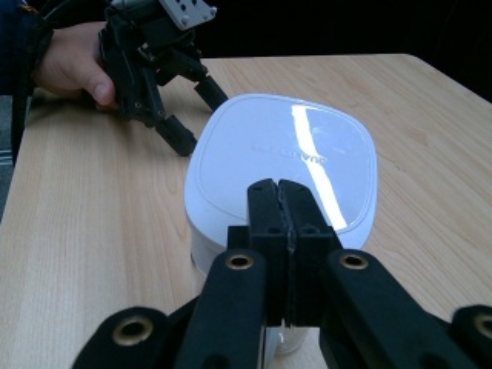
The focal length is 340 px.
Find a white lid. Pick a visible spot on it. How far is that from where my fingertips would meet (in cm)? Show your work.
Where the fingertips would meet: pixel (273, 203), depth ≈ 11.2 cm
White lid: pixel (277, 137), depth ≈ 14.6 cm
Ahead = object depth - fingertip depth = 14.6 - 11.2 = 3.4 cm
Right of the fingertips ≈ 0.5 cm
Down from the fingertips ≈ -2.7 cm
Total distance = √(ahead² + right² + down²) = √(3.4² + 0.5² + (-2.7)²) = 4.4 cm
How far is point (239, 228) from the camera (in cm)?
9.5
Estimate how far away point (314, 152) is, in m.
0.141
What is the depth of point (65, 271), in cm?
22.2
